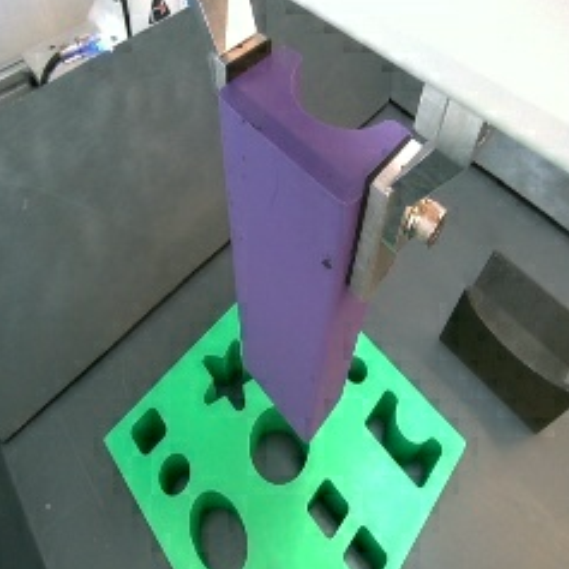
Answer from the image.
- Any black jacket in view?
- no
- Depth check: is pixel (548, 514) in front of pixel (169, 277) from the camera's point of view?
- yes
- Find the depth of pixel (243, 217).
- Looks like 161 millimetres.
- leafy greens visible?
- no
